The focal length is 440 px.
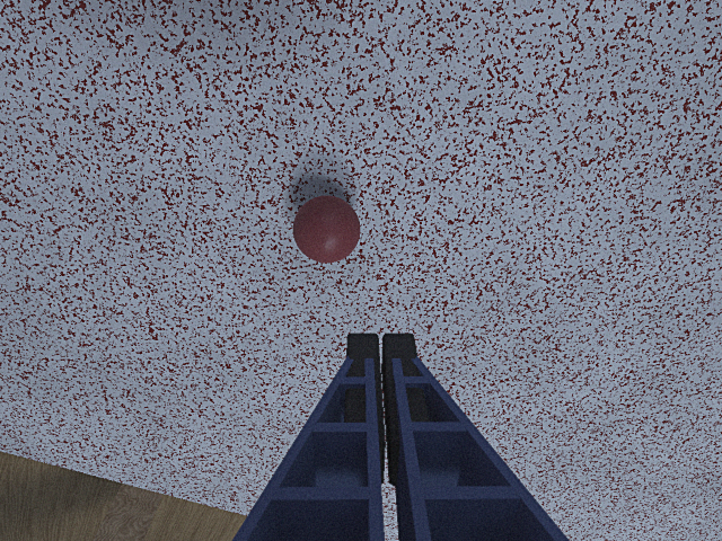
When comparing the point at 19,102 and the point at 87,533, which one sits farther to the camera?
the point at 87,533

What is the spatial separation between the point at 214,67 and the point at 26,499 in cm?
190.4

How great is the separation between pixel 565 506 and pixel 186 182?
1.477 ft

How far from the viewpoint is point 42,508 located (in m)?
1.538

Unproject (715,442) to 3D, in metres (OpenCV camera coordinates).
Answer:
(0.311, 0.151, 0.383)

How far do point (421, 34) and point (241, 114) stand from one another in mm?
106

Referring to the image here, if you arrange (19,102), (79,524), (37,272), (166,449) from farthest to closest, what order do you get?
(79,524) → (166,449) → (37,272) → (19,102)

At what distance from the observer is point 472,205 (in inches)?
10.71

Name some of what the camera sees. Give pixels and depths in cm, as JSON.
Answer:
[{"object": "ball", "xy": [326, 229], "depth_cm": 23.8}]

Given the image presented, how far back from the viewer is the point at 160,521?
1.579 m

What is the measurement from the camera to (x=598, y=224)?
0.915 feet

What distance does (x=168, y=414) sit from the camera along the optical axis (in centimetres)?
36.2

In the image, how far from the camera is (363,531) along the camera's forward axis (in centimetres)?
6.2

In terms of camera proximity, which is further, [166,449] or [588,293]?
[166,449]

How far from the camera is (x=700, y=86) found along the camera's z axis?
23.8 centimetres

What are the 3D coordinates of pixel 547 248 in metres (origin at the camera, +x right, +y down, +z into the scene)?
(0.123, -0.014, 0.287)

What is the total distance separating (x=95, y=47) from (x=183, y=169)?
73mm

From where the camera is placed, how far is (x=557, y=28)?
0.736ft
